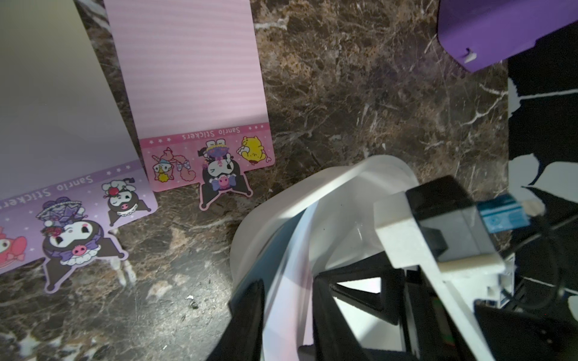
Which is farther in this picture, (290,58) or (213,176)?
(290,58)

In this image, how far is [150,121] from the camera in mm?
136

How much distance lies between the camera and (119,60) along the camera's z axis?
0.416 ft

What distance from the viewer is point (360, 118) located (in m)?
0.220

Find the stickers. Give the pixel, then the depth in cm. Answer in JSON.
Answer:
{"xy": [206, 149], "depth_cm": 15.3}

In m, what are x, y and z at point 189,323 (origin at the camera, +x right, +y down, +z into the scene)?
(-0.072, 0.106, 0.155)

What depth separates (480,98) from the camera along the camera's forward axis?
1.100 ft

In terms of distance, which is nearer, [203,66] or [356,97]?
[203,66]

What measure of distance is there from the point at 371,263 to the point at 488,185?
361mm

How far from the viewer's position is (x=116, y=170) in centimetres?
13.0

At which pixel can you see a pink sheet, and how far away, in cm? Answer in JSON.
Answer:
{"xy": [193, 78], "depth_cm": 14.6}

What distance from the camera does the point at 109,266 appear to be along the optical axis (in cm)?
13.1

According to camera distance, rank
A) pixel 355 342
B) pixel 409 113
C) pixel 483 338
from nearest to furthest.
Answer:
1. pixel 355 342
2. pixel 483 338
3. pixel 409 113

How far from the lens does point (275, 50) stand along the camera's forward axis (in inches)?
6.78

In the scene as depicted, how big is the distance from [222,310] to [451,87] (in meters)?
0.391

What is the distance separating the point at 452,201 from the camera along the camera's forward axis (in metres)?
0.097

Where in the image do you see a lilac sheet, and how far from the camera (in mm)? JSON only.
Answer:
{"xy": [63, 131], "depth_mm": 117}

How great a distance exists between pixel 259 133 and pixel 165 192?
8.2 centimetres

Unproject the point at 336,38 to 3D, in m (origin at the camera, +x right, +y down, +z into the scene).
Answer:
(0.052, -0.126, 0.200)

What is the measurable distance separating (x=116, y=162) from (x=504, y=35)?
0.418m
